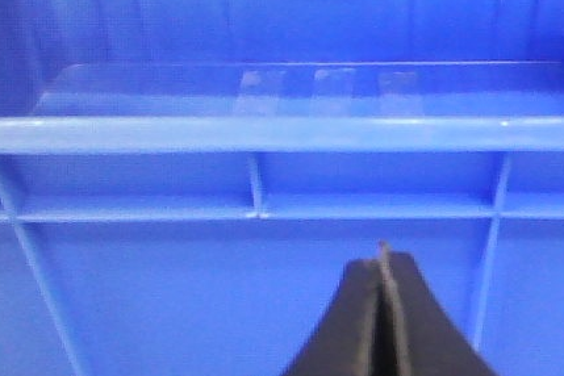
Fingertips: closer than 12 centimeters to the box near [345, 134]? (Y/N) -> Y
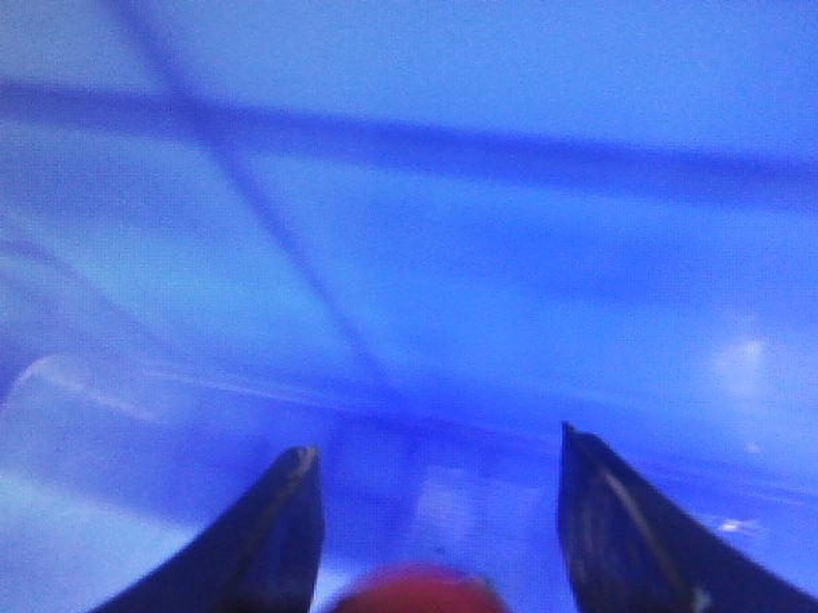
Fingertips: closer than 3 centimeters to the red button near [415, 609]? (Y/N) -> Y
